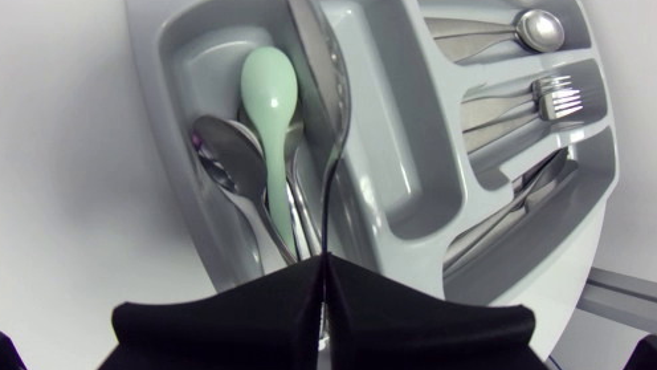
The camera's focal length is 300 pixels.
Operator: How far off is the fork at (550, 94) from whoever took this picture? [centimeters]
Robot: 21.2 centimeters
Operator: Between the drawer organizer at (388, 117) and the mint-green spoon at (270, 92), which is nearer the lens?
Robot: the mint-green spoon
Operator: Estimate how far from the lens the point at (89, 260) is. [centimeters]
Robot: 11.5 centimeters
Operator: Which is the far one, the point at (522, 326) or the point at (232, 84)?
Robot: the point at (232, 84)
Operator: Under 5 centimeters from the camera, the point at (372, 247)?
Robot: no
